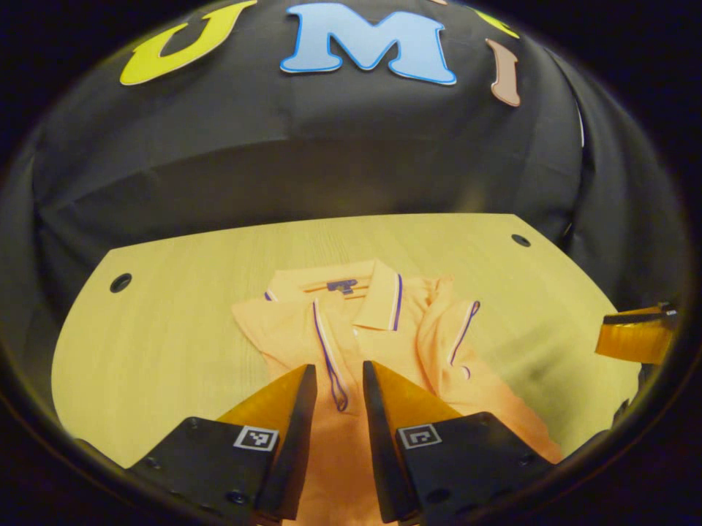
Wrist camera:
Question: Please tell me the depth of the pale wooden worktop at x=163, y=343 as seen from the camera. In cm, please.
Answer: 19.9

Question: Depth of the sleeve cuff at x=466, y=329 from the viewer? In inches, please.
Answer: 8.2

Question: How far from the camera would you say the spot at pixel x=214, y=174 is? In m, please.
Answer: 0.380

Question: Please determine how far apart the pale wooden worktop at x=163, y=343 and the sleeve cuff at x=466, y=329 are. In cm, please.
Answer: 34.5

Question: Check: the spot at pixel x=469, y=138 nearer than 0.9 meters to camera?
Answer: Yes

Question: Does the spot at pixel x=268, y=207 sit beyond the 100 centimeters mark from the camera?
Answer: No

